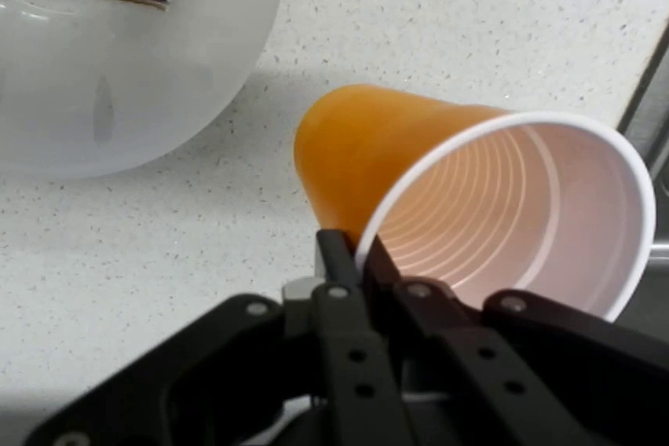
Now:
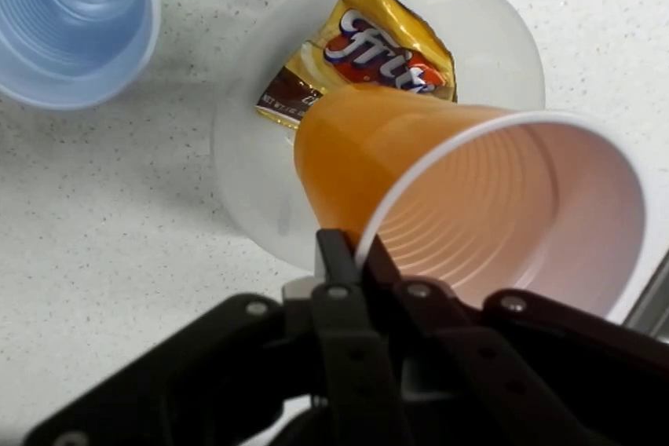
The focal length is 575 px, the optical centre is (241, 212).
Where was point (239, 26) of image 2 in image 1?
out of view
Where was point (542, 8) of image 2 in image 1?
out of view
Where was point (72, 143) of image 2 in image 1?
out of view
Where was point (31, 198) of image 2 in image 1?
out of view
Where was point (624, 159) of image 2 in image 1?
moved
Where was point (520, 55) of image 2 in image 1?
out of view
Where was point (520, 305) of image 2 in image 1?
on the gripper
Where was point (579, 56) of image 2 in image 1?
out of view
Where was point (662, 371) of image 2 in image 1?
on the gripper
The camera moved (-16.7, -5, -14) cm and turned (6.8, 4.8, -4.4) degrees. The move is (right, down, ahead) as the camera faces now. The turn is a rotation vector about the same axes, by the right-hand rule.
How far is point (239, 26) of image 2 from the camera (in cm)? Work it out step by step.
Match in image 1: out of view, so can't triangulate
Estimated depth ≈ 38.4 cm
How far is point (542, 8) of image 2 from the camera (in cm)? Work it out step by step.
Match in image 1: out of view, so can't triangulate
Estimated depth ≈ 39.3 cm
